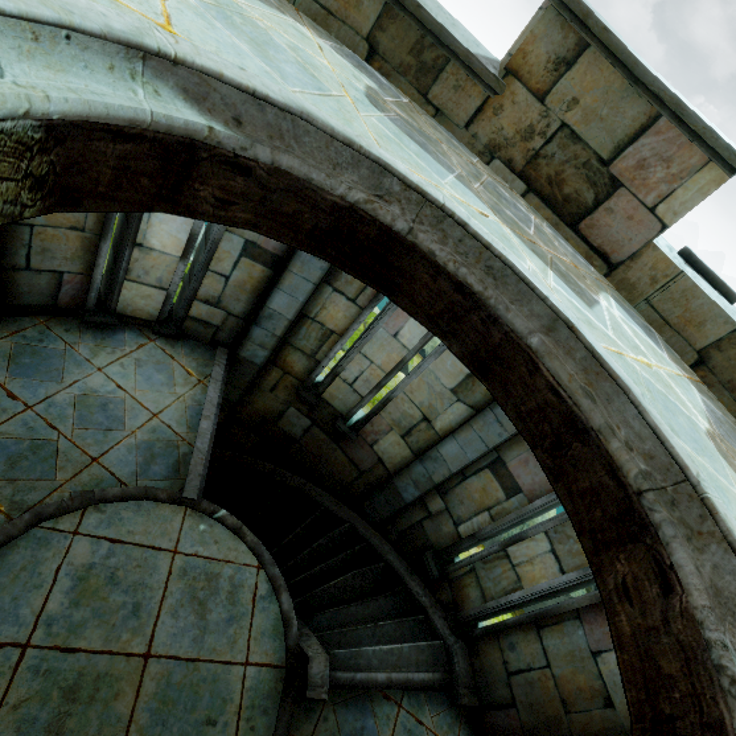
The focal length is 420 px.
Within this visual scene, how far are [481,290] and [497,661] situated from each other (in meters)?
5.23

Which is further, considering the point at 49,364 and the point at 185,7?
the point at 49,364

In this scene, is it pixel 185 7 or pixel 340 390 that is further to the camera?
pixel 340 390

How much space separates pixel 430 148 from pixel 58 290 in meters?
4.83

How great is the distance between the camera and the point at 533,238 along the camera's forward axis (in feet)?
12.4

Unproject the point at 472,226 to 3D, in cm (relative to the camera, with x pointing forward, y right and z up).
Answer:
(256, 61, 83)

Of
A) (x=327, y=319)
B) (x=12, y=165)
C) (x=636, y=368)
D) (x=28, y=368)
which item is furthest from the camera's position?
(x=327, y=319)

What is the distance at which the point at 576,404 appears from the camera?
2524mm

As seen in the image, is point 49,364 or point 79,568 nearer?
point 79,568

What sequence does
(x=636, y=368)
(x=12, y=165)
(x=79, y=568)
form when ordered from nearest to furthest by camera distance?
(x=12, y=165)
(x=636, y=368)
(x=79, y=568)

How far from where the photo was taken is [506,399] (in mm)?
2800

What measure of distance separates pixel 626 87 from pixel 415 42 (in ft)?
6.76

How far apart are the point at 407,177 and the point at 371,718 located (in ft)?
18.5

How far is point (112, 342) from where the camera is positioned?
5.86 metres

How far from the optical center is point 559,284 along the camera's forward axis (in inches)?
129

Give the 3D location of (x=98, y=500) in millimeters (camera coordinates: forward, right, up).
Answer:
(4506, -2970, -1462)

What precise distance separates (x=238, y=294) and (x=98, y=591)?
13.2 ft

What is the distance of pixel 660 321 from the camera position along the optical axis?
458 centimetres

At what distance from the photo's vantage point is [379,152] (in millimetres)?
2378

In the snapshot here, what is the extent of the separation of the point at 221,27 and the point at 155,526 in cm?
464

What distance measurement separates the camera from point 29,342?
17.0ft

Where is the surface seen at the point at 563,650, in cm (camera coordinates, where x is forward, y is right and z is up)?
(479, 226, -329)

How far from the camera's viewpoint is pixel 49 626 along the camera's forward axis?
12.0 feet
